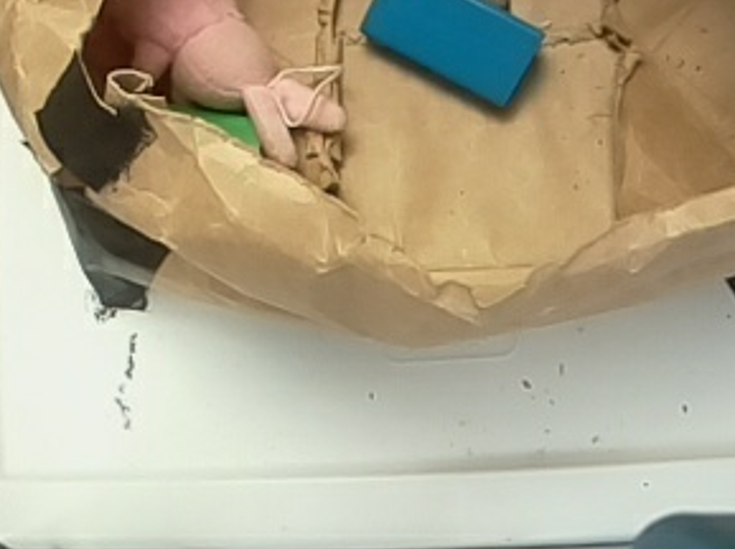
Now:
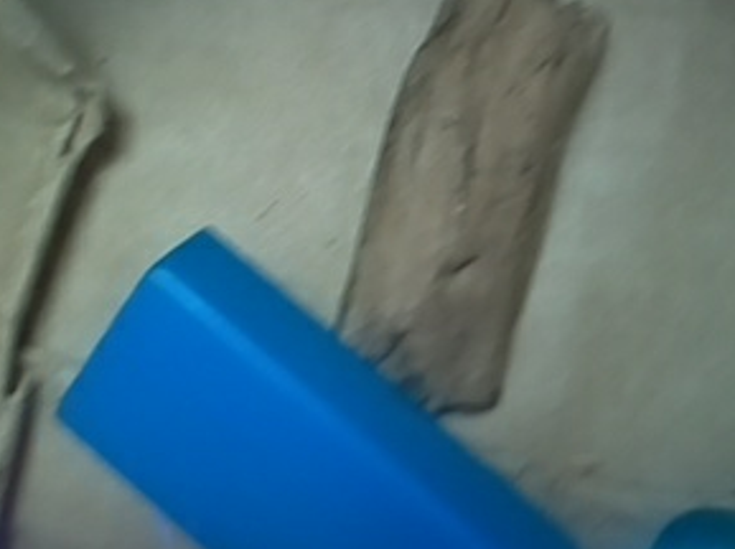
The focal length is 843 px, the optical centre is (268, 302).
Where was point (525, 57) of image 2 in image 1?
out of view
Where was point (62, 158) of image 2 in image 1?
out of view
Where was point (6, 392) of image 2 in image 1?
[333, 37]
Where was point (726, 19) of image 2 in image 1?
out of view
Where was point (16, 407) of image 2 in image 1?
[337, 41]
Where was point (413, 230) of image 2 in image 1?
out of view
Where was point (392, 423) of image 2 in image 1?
out of view
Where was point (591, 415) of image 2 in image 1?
[542, 7]
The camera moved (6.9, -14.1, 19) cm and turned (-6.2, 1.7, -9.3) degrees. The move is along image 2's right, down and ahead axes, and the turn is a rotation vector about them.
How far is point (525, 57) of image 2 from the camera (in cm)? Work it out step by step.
Same point in image 1: out of view, so can't triangulate
Estimated depth: about 10.1 cm
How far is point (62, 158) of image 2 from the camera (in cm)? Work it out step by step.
Same point in image 1: out of view, so can't triangulate
Estimated depth: about 11.6 cm
